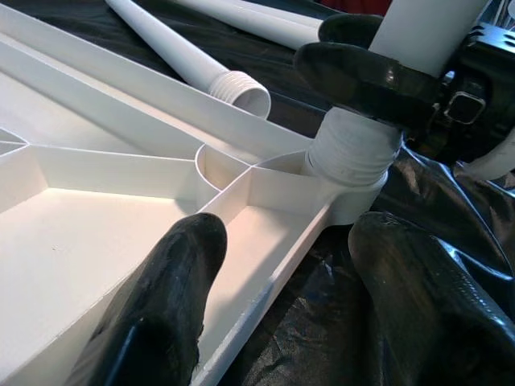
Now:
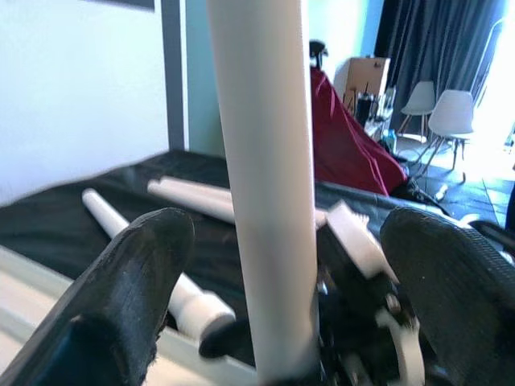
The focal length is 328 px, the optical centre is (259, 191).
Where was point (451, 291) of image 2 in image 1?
on the gripper
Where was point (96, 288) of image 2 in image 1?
on the gripper
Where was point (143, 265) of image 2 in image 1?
on the gripper
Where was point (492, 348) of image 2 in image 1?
on the gripper
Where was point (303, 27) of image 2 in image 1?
out of view
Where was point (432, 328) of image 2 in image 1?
on the gripper
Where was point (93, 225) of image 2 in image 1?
[118, 22]
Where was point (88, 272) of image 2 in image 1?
on the gripper
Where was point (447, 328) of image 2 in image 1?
on the gripper
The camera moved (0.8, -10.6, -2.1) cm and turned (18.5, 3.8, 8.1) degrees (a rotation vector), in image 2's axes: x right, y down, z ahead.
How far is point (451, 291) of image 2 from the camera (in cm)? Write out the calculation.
Match in image 1: it moves with the camera, so can't triangulate
Depth by eye ≈ 6.9 cm
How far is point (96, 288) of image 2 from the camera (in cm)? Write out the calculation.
Match in image 1: it moves with the camera, so can't triangulate
Depth by eye ≈ 6.1 cm
